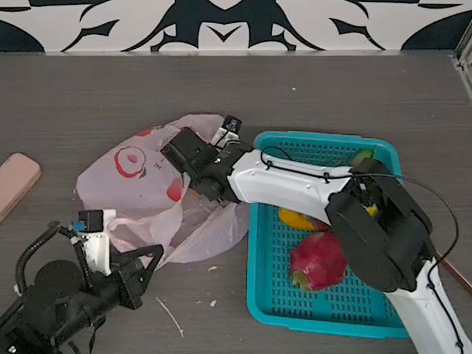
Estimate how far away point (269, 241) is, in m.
0.934
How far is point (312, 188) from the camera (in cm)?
60.8
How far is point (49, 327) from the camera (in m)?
0.624
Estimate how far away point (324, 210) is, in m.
0.566
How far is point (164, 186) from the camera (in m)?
0.898
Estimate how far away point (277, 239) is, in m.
0.938
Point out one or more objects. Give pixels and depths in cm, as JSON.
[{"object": "pink case", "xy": [17, 174], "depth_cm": 99.1}]
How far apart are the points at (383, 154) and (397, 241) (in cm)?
39.2
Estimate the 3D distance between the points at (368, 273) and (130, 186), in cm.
45.7
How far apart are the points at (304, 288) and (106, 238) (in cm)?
33.7
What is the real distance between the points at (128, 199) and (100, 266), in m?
0.175
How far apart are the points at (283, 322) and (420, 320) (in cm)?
21.5
